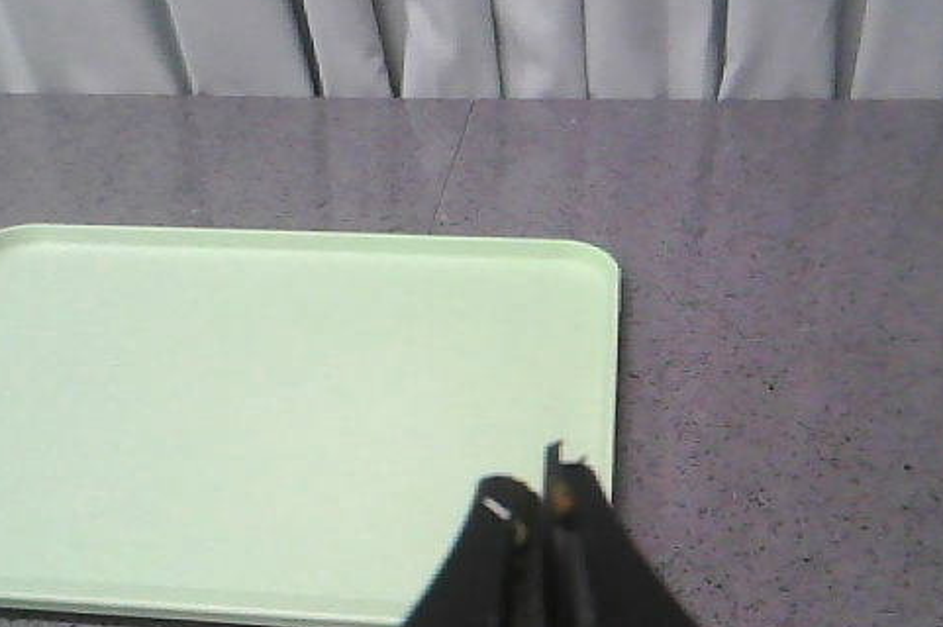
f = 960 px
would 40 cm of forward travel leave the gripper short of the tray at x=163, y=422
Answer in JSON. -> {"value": false}
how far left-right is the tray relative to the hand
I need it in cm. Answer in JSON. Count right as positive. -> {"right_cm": -16.6}
